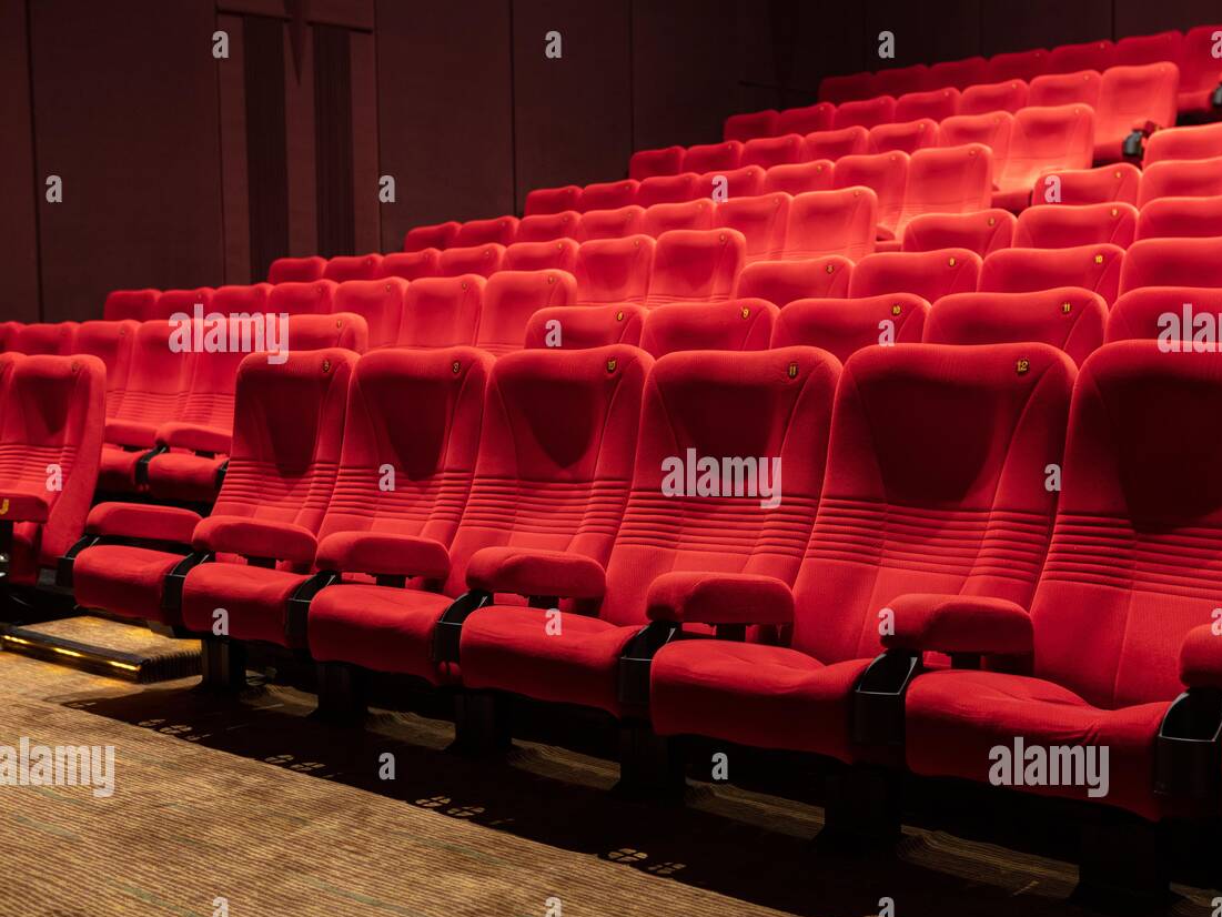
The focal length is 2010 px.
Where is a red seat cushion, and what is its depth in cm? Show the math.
Location: (1033, 718)
Opposite edges: (907, 709), (1152, 755)
Size in the image = sqrt((1152 - 907)^2 + (755 - 709)^2) = 249 px
Real size ≈ 41.5 cm
Depth = focal length * real size / size in the image = 2010 * 41.5 / 249 = 335.0 cm
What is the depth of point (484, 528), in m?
4.695
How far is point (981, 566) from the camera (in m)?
3.899
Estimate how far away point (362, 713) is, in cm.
465.7
